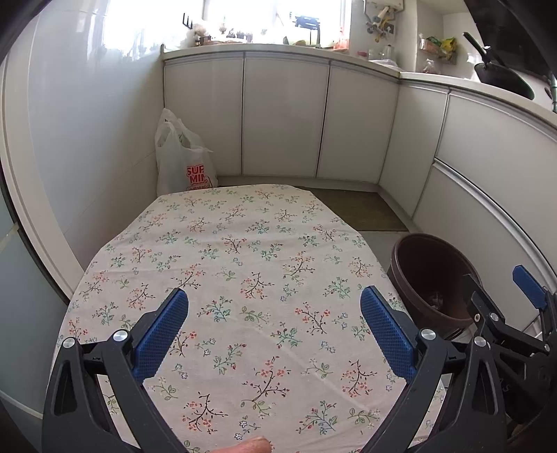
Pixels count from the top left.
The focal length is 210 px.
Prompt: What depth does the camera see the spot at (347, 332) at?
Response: about 11.1 inches

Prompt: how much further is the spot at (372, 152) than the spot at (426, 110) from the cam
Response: about 15.5 inches

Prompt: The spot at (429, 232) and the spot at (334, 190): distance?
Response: about 24.2 inches

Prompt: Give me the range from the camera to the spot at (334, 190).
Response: about 47.9 inches

